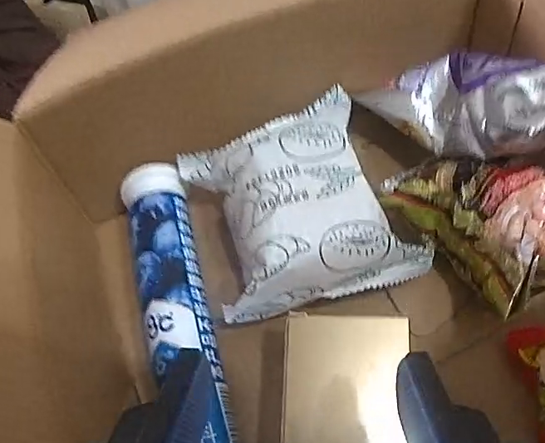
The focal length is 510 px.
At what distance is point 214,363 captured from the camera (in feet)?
0.623

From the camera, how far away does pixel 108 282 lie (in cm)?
23.8

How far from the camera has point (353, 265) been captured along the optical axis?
19.5cm

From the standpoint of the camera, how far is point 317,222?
7.66 inches

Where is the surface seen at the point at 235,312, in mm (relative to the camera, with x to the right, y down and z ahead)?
(-15, 36, 200)

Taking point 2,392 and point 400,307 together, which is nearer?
point 2,392

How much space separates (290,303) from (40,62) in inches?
24.32

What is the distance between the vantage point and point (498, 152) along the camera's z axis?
7.47 inches

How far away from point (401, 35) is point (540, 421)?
18.7 cm

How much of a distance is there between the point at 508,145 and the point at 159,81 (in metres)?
0.143

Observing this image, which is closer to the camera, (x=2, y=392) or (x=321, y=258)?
(x=2, y=392)

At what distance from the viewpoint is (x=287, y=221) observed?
0.194 meters

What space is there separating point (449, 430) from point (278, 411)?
120mm

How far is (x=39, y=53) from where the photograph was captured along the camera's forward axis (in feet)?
2.121

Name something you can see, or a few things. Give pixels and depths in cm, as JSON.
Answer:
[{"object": "blue tablet tube", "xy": [180, 323], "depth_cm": 19.2}, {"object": "white pillow pack", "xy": [300, 215], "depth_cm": 19.5}, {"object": "green-pink foil bag", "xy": [508, 224], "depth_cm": 18.0}, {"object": "silver-purple bag", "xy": [482, 105], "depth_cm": 18.0}, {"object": "open cardboard box", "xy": [216, 57], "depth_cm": 20.6}]

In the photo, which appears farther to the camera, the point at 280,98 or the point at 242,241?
the point at 280,98

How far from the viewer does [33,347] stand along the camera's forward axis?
13.5 cm

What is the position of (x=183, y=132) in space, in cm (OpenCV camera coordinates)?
(-4.1, -4.0, 22.8)
